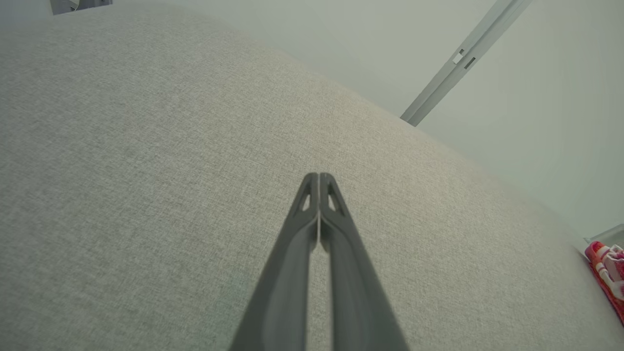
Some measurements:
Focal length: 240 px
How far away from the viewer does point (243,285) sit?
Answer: 150 millimetres
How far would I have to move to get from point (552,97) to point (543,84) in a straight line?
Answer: 58 millimetres
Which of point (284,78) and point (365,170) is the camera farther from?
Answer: point (284,78)
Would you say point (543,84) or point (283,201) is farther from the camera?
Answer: point (543,84)
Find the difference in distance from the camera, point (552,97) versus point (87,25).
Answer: 414 millimetres
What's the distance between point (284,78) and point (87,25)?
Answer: 233 millimetres
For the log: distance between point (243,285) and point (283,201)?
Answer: 71 millimetres
